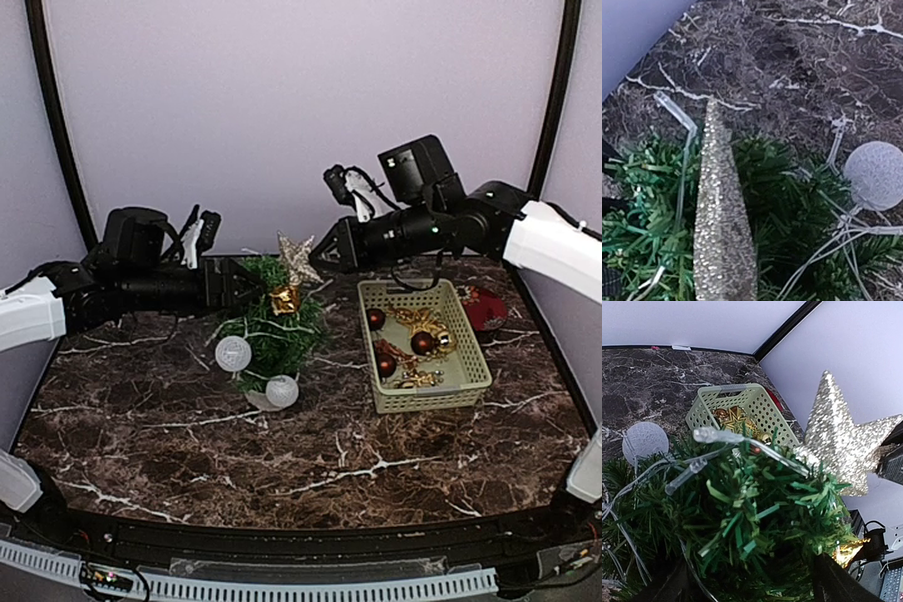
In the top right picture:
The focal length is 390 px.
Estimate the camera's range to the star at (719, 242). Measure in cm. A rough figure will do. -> About 10 cm.
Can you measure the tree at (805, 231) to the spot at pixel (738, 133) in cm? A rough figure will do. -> About 33 cm.
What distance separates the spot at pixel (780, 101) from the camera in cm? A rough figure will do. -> About 51 cm.
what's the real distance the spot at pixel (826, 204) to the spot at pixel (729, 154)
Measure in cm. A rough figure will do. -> About 10 cm.
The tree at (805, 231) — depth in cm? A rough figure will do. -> About 18 cm.
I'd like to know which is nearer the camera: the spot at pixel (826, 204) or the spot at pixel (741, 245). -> The spot at pixel (741, 245).
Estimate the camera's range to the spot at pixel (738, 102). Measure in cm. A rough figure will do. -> About 54 cm.
